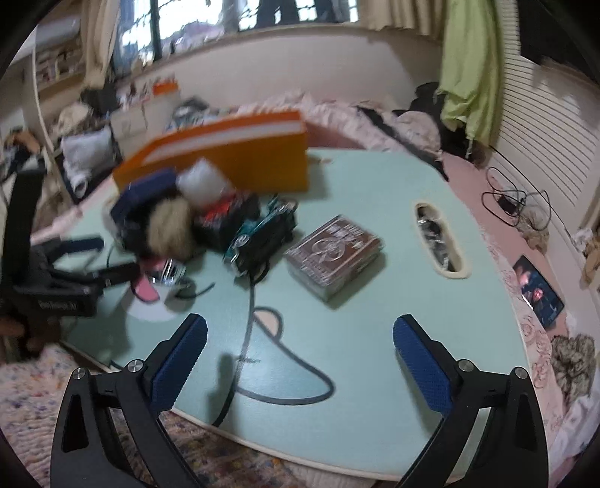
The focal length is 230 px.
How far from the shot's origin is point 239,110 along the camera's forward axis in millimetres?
661

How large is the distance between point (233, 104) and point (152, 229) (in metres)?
1.531

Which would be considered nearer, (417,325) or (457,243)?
(417,325)

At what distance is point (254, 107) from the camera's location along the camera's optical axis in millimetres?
639

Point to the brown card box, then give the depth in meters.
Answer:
[334,252], 0.144 meters

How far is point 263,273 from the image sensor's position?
0.163 metres

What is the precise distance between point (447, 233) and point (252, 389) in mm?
198

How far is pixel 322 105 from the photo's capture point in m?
0.612

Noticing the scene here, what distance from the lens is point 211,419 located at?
91 millimetres

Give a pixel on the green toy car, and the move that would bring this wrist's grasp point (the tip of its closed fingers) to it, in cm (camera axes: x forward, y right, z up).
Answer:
(259, 237), offset (2.6, -2.8, 4.7)

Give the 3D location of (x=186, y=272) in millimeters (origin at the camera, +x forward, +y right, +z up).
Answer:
(168, -89, -16)

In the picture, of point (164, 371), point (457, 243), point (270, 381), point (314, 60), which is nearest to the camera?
point (164, 371)

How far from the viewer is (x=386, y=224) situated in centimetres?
19.4

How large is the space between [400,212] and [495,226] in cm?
47.3

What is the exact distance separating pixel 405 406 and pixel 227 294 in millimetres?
131

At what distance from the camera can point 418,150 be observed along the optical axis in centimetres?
63.5

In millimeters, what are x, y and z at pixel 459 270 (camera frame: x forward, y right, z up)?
(152, 129, -15)

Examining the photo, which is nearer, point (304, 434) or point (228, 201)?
point (304, 434)

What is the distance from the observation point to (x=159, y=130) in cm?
117.2
